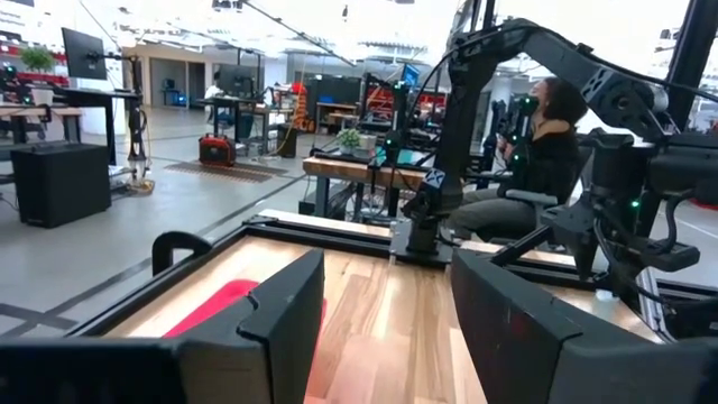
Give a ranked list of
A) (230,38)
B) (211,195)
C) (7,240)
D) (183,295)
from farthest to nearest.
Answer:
(230,38) > (211,195) > (7,240) > (183,295)

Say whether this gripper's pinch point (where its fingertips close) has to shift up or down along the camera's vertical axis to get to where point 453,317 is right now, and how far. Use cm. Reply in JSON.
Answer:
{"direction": "down", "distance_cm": 15.3}

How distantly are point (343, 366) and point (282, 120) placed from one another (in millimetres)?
5182

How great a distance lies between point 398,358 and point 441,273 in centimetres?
27.6

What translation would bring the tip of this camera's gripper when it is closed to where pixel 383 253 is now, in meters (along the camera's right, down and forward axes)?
(0.034, 0.079, 0.634)

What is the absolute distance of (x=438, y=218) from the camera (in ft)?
2.321

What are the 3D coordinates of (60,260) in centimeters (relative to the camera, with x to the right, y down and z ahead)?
(-195.5, 36.4, 232.8)

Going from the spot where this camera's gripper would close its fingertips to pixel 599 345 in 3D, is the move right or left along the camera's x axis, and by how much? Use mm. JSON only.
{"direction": "right", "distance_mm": 27}

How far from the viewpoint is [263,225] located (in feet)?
2.655

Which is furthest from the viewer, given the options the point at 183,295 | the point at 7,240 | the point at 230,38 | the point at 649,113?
the point at 230,38

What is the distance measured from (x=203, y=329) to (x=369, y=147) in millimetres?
2160

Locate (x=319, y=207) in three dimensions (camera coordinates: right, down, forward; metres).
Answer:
(-0.232, 0.012, 1.998)

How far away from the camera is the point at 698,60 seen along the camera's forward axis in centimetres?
55.5

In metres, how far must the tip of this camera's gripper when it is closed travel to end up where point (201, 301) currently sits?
0.497

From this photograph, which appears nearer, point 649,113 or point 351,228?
point 649,113

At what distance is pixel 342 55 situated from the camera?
5008mm

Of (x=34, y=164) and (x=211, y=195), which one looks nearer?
(x=34, y=164)

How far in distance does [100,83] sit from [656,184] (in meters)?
4.623

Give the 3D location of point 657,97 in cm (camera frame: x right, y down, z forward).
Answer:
(37.4, -13.6, 45.3)

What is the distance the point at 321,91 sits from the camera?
5.110m

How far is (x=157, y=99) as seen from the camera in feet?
18.052

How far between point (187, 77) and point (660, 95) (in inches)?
237.73

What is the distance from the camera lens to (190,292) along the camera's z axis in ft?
1.791

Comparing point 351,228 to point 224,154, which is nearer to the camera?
point 351,228

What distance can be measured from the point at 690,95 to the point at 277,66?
17.357 ft

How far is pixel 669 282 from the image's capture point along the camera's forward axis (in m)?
0.703

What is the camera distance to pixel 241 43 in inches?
201.75
